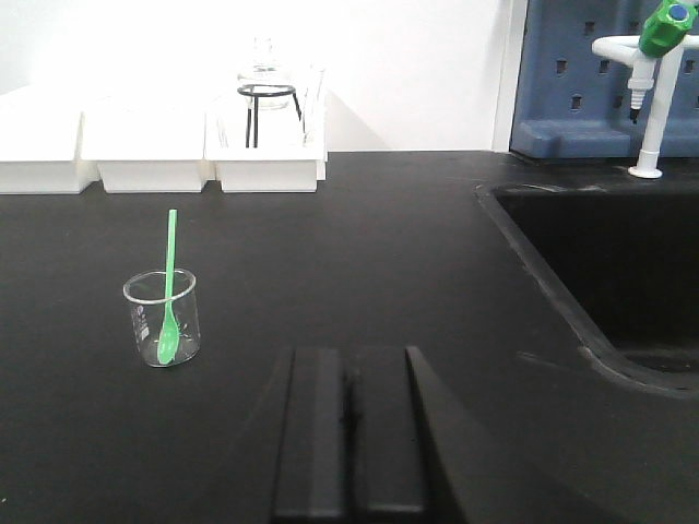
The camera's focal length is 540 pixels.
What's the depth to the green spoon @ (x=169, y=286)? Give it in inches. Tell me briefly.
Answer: The depth is 15.8 in.
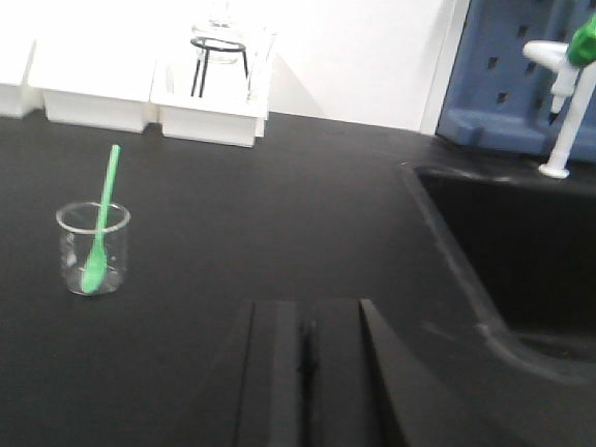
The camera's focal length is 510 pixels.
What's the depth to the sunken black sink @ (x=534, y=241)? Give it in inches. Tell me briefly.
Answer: The depth is 33.4 in.
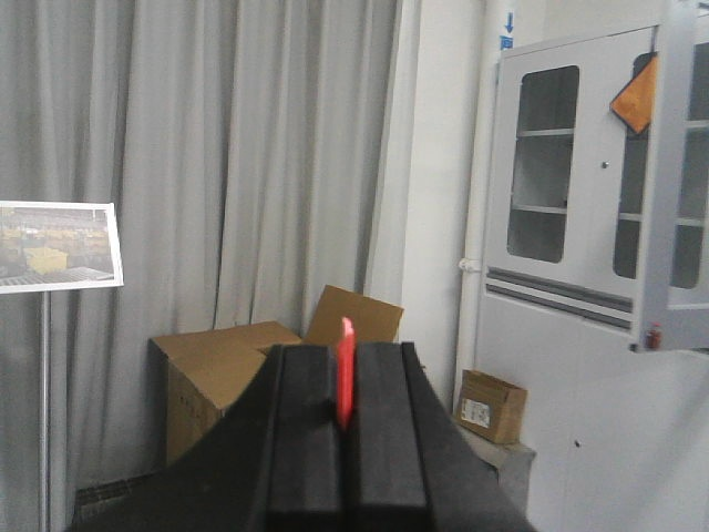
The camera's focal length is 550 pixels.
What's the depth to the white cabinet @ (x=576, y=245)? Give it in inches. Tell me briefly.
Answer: The depth is 67.2 in.
